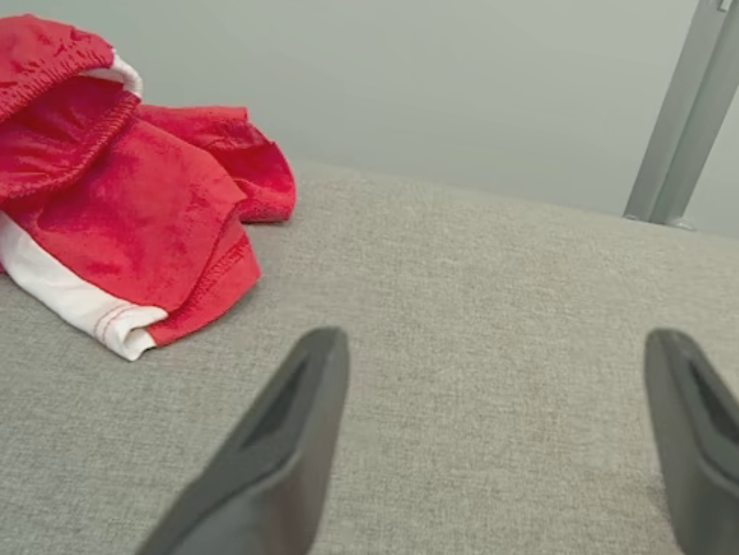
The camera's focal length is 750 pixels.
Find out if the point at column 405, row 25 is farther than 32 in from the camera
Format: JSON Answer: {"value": false}
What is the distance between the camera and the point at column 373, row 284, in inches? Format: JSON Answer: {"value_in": 13.5}
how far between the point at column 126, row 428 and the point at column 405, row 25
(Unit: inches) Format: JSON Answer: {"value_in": 17.6}
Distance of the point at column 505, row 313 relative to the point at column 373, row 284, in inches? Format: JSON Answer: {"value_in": 2.4}
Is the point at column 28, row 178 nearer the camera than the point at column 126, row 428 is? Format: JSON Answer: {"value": false}
